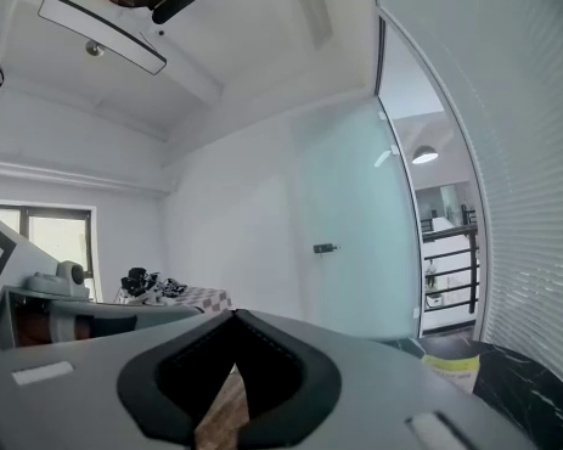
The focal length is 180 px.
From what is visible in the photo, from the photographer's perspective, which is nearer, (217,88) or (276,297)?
(276,297)

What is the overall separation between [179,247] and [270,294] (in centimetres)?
143.4

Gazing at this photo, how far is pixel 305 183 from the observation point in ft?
5.86

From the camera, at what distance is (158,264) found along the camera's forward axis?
7.560 ft

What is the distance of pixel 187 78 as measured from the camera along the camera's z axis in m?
1.72

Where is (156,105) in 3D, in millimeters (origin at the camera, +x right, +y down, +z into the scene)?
(-1784, -1827, 1999)

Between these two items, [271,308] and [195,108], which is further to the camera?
[195,108]

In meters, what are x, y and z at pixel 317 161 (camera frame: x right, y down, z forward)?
(0.367, -0.614, 1.753)

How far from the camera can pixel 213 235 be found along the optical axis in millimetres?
2109

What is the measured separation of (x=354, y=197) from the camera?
5.410 ft

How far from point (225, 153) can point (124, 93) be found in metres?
1.75

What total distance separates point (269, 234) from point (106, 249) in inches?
82.47

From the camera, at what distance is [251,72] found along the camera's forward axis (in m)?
2.11

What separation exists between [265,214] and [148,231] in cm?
182.2

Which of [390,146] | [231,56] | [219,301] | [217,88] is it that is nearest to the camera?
[219,301]

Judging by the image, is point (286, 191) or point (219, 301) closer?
point (219, 301)

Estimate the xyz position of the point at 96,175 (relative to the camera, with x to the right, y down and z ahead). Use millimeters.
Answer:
(-2031, -559, 1351)

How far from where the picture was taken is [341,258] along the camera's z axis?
1662 millimetres

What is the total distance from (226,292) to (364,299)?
1220 millimetres

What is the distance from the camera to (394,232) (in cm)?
154.6

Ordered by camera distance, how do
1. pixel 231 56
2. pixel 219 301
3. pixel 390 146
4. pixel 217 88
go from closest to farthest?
pixel 219 301 < pixel 390 146 < pixel 231 56 < pixel 217 88

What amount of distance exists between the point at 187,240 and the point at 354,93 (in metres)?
2.65

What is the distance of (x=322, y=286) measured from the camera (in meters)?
1.70
